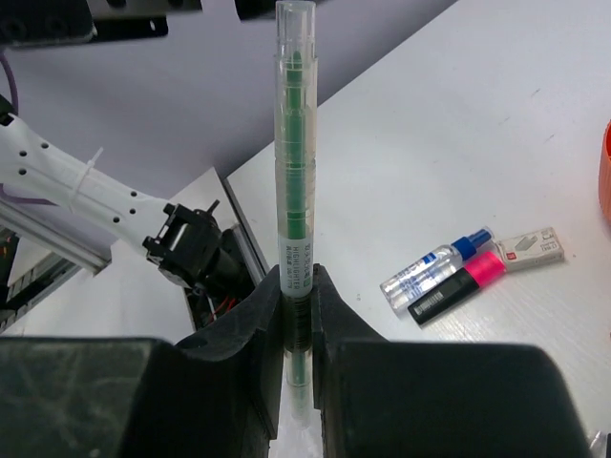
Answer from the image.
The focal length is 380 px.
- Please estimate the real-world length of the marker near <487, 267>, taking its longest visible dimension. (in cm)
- About 10.5 cm
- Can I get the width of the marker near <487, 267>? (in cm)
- About 2.6 cm
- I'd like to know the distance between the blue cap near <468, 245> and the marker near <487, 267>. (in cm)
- About 2.9 cm
